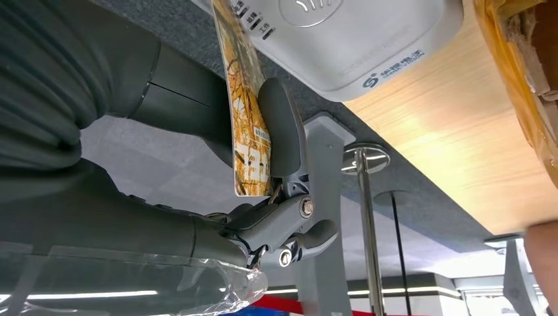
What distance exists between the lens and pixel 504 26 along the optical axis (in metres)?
0.111

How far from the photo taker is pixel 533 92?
0.117 m

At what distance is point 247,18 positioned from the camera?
0.513 ft

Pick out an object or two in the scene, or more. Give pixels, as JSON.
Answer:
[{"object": "orange patterned card", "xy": [246, 99]}, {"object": "card reader", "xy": [342, 33]}]

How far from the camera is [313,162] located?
1563 mm
